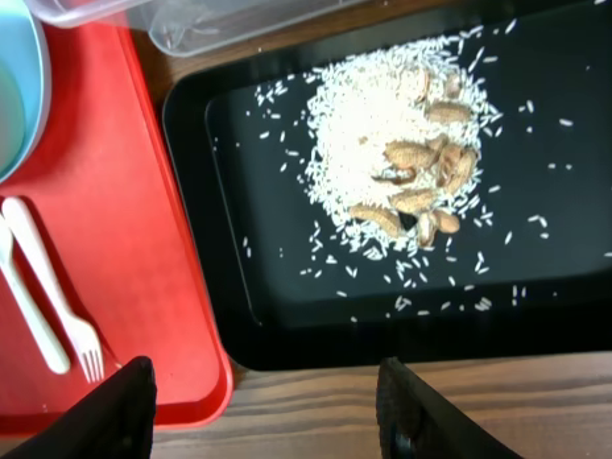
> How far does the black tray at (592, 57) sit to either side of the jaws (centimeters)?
Right: 16.9 cm.
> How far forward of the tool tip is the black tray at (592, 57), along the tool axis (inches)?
Approx. 6.5 in.
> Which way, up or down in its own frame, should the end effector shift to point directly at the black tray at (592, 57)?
Up.
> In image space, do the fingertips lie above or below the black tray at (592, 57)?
Below.
